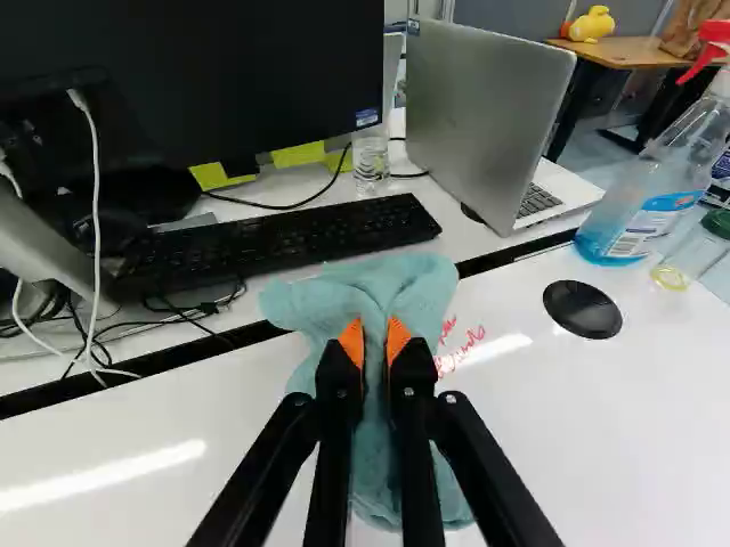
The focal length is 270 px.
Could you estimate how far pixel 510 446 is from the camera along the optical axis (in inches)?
9.77

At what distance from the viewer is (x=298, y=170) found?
1.880ft

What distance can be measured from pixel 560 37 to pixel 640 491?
2.565 m

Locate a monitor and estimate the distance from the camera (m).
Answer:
(228,68), 0.266 m

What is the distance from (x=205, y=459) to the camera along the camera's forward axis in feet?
0.800

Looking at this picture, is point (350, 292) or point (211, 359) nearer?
point (350, 292)

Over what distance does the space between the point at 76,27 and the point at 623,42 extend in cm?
282.5

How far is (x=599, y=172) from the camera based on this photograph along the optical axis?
6.692 feet

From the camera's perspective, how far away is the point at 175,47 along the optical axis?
23.9 centimetres

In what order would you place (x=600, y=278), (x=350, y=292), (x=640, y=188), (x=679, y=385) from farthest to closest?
(x=600, y=278) > (x=640, y=188) > (x=679, y=385) > (x=350, y=292)

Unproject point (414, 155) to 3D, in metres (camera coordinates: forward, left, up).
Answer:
(0.556, -0.081, 0.263)

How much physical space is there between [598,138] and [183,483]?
3.402 metres

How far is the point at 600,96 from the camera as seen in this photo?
185.3 centimetres

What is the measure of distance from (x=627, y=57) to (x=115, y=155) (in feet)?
7.727

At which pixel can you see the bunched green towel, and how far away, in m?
(404,298), 0.177 m

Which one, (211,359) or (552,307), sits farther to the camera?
(552,307)

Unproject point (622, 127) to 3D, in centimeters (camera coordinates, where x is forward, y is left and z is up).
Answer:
(248.3, -231.4, 147.0)

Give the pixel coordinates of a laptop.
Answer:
[484,114]

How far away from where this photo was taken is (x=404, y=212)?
0.434 meters

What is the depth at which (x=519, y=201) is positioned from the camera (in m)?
0.360

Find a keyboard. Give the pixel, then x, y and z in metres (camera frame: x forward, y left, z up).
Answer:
(286, 242), at (0.382, 0.123, 0.059)
